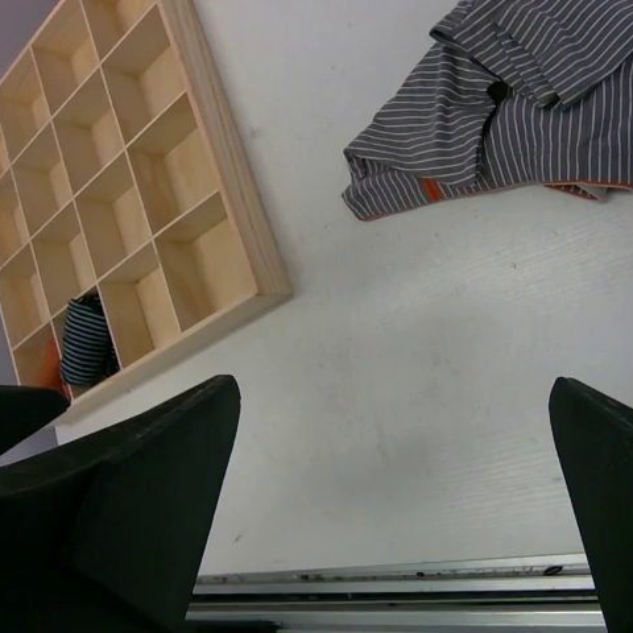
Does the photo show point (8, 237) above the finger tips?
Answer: yes
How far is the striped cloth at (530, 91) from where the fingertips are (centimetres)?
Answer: 29.9
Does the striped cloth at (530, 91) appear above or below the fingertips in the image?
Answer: above
